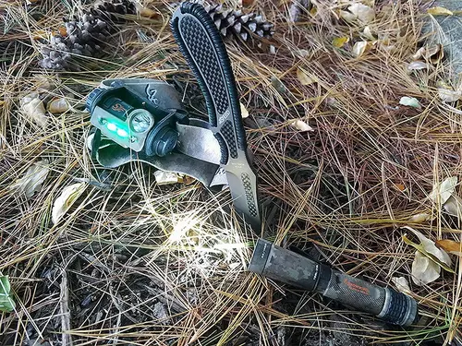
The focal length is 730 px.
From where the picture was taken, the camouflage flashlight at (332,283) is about 22.4 inches away.
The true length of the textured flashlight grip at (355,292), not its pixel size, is 1.8 inches.
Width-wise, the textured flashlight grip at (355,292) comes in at 0.9 inches.
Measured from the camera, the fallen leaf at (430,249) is 23.3 inches away.
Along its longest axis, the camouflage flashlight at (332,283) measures 5.3 inches.
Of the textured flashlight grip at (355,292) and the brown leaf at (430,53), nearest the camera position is the textured flashlight grip.
